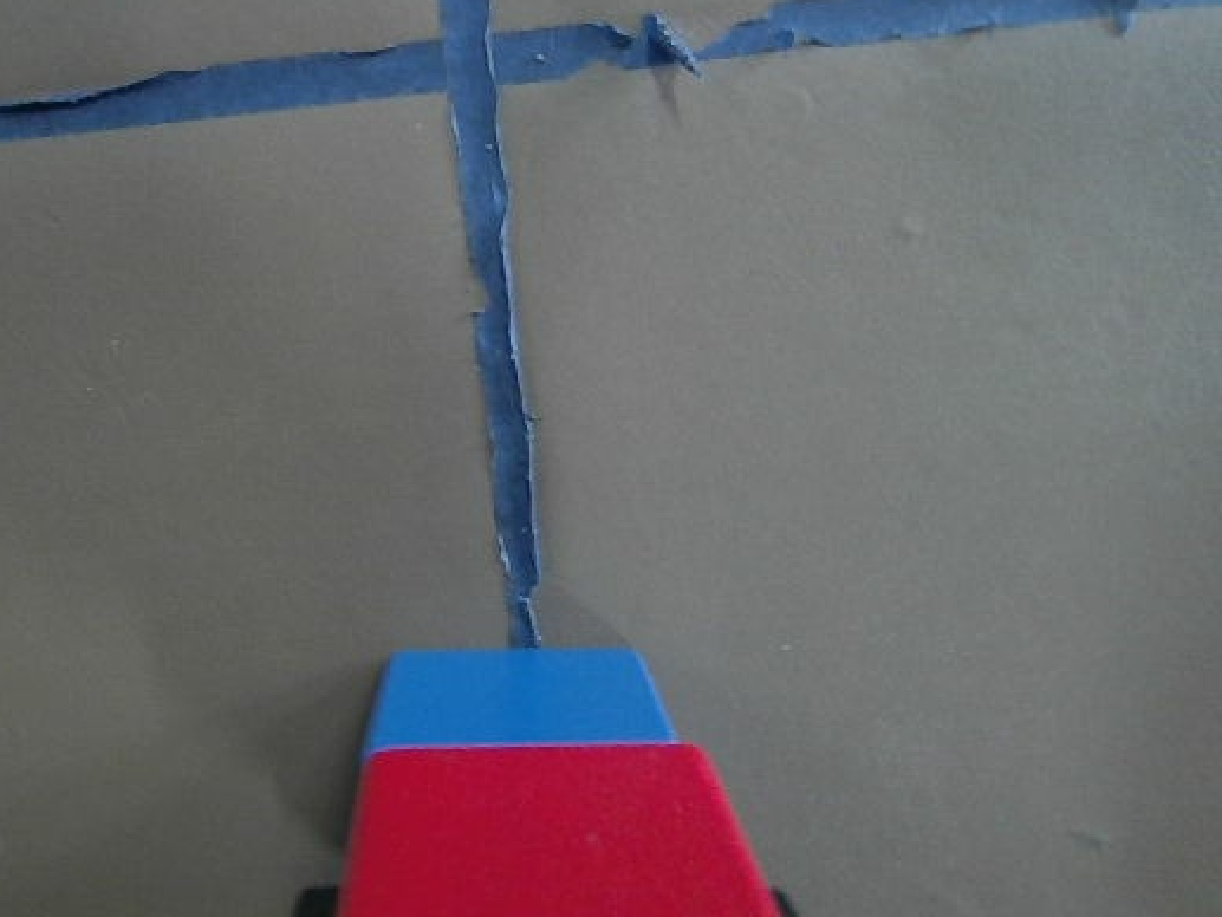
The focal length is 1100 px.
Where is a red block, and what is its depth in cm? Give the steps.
Pixel: (620, 828)
Endpoints: (353, 830), (741, 830)
Apparent size = 741 - 353 = 388 px
True size: about 5.1 cm
Depth = focal length * true size / apparent size = 1100 * 5.1 / 388 = 14.5 cm
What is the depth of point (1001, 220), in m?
0.212
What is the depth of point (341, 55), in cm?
21.1
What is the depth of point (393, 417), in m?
0.214
